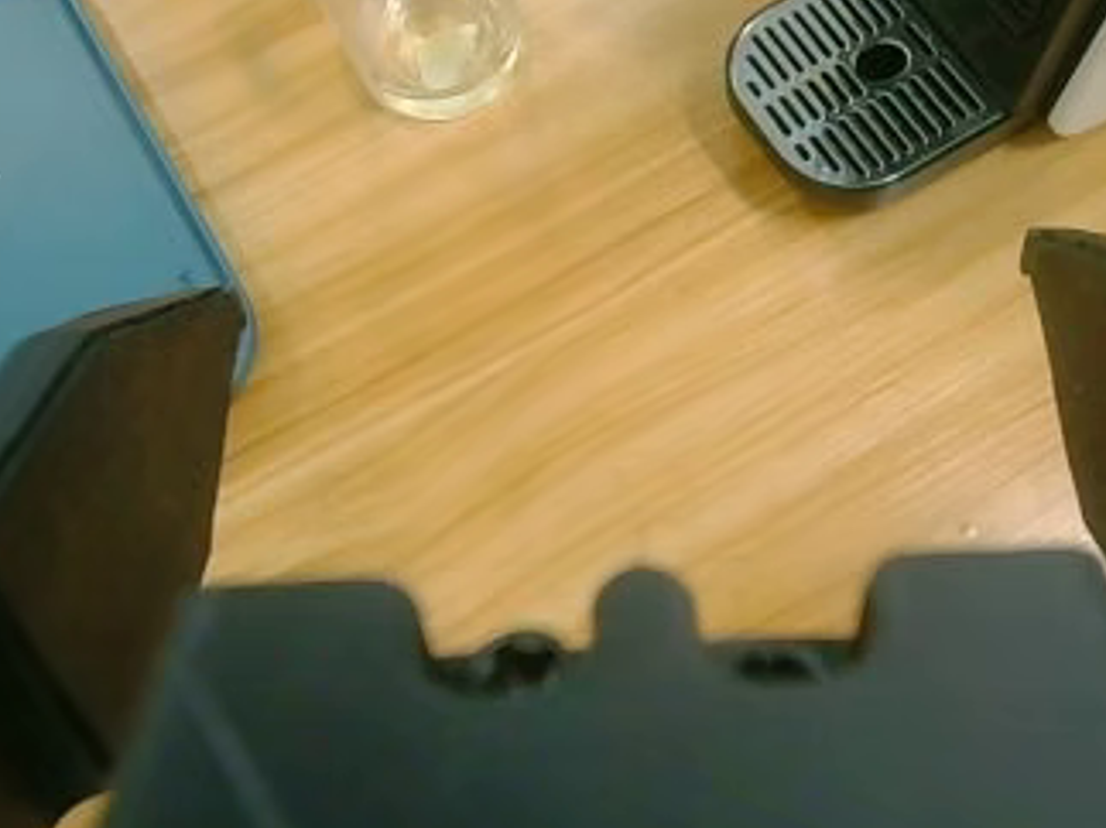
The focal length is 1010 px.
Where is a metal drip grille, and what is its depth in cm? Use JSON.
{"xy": [850, 83], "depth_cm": 35.7}
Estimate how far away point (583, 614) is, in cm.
32.3
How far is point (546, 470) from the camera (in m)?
0.34
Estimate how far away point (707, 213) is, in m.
0.37
